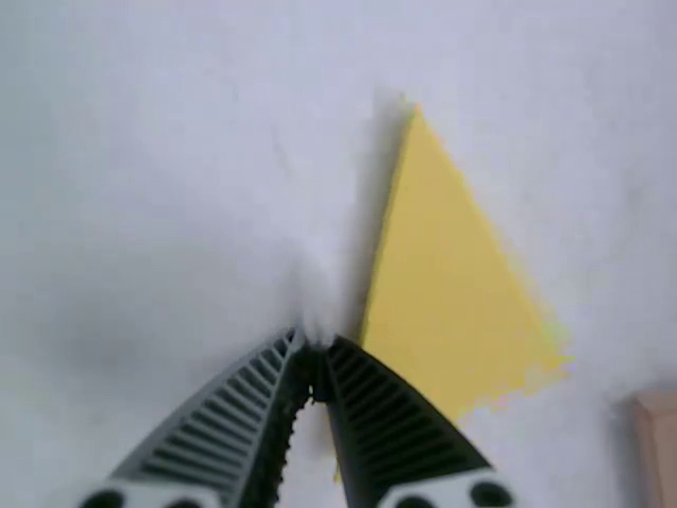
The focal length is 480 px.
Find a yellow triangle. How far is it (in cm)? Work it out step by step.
Position in the image: (452, 322)
Endpoints: (366, 313), (493, 239)
Size in the image = sqrt((493 - 366)**2 + (313 - 239)**2) = 147 px
Physical size ~ 3.6 cm
Distance = focal length * physical size / size in the image = 480 * 3.6 / 147 = 11.8 cm
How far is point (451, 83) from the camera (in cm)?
10.0
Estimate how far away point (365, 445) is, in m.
0.09
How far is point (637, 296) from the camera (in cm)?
11.9
